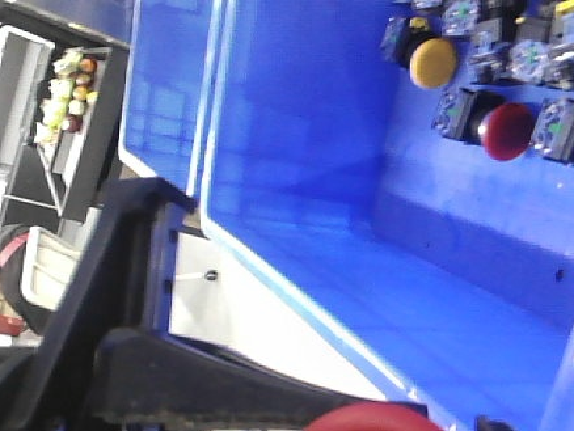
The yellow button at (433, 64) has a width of 3.5 centimeters.
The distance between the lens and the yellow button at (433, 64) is 48.5 centimeters.
